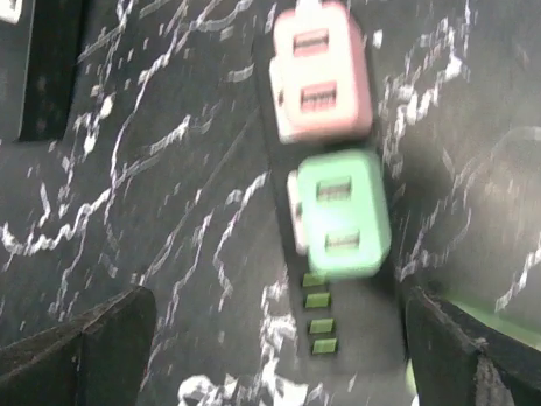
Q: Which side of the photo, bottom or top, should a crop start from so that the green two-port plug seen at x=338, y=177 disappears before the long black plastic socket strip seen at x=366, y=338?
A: top
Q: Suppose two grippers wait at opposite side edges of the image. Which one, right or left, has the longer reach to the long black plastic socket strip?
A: left
